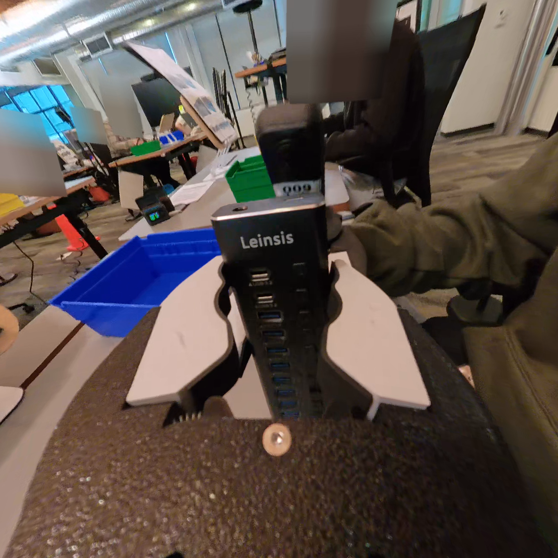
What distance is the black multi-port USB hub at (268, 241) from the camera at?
Somewhere near 0.106 meters.
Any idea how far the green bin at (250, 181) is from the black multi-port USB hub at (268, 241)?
I'd say 0.690 meters.
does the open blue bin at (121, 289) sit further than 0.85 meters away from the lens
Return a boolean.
false
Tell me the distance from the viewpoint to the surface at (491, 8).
Around 2.444 meters.
